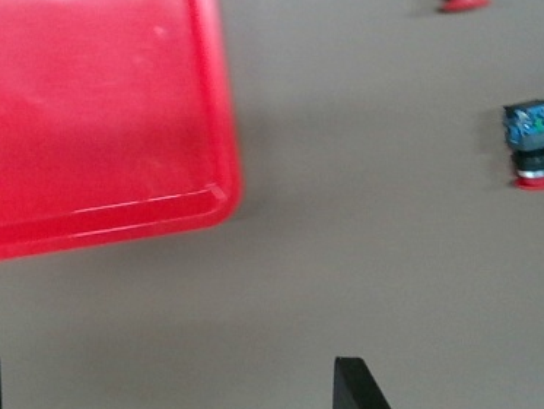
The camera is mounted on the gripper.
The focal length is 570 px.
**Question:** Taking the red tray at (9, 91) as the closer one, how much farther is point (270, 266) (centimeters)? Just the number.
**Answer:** 9

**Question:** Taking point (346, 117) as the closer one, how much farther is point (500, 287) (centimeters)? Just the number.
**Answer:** 8

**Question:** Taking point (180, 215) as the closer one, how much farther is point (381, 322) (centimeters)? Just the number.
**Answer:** 9

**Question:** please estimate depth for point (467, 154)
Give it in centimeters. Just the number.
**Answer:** 55

